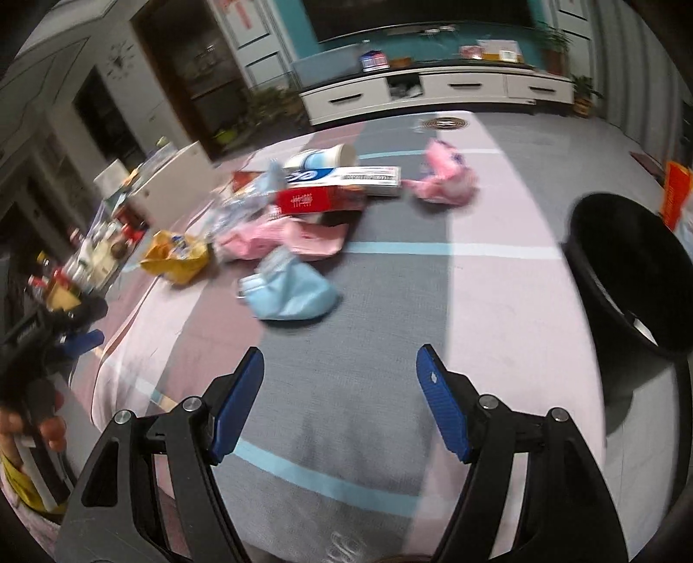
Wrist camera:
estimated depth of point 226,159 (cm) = 241.5
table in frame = 1.
